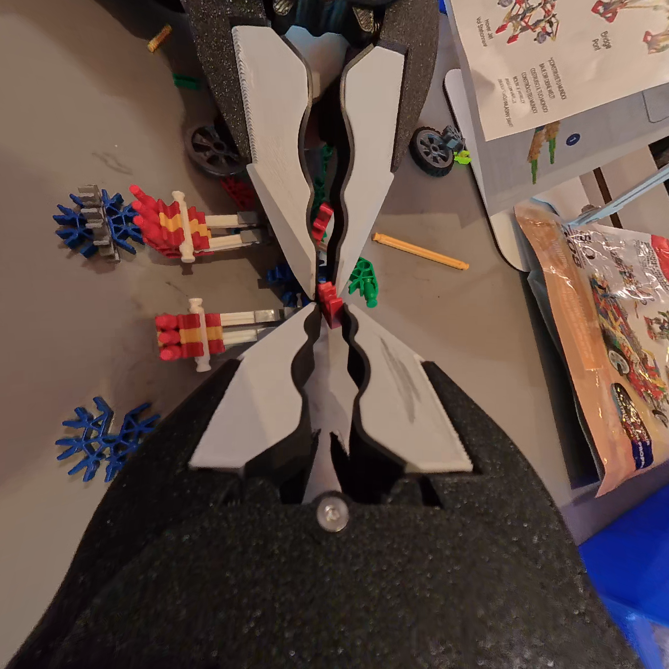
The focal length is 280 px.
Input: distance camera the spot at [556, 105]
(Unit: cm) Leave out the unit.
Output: 13.1
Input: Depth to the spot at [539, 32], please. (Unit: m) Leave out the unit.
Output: 0.141
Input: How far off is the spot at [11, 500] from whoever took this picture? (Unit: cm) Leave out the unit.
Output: 11.6
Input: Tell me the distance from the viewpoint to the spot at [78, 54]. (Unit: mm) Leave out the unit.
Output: 167
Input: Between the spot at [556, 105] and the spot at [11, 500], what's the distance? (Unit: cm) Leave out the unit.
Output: 29.6
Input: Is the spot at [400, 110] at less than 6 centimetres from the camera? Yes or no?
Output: no
